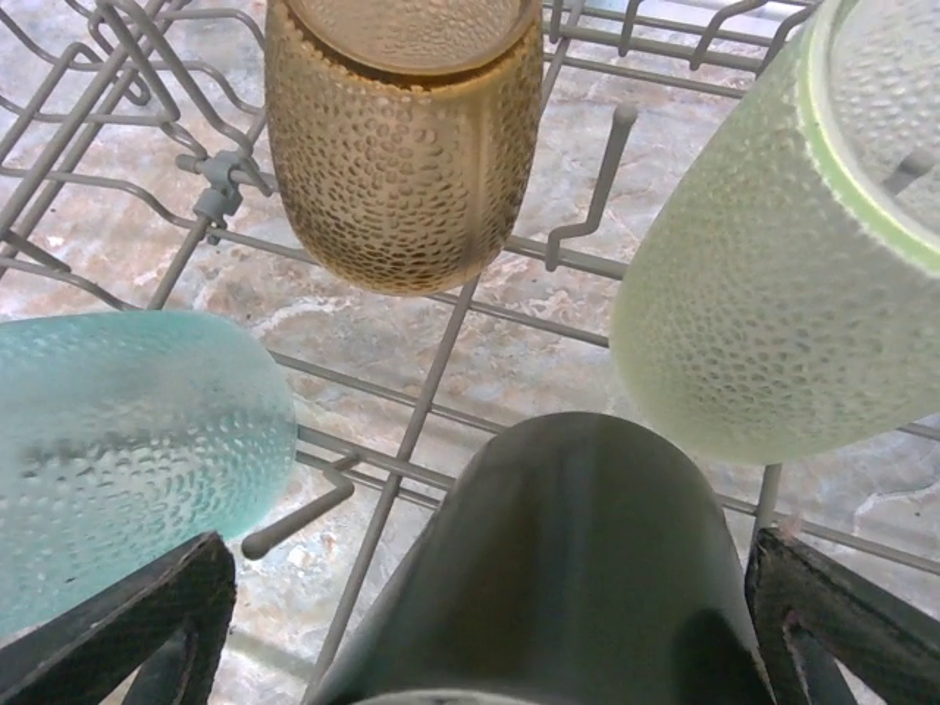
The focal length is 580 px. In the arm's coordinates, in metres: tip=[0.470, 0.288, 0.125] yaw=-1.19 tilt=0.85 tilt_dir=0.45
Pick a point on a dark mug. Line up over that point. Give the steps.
Dark mug: at (580, 545)
Going straight down, the gripper lands at: (488, 563)
Error right in the image ~ 0.015 m
Error up in the image ~ 0.003 m
Image right, in the arm's axes = (cos(yaw), sin(yaw)) = (cos(-1.19), sin(-1.19)) = (0.372, -0.928)
Image up, in the arm's axes = (-sin(yaw), cos(yaw)) = (0.928, 0.372)
Move = error right * image right + error up * image up = 0.015 * (0.372, -0.928) + 0.003 * (0.928, 0.372) = (0.008, -0.013) m
New position = tip + move = (0.470, 0.288) + (0.008, -0.013) = (0.478, 0.275) m
Distance to move = sqrt(0.008**2 + (-0.013)**2) = 0.015 m
Lined up before moving (within 0.02 m)? 0.015 < 0.02, so yes
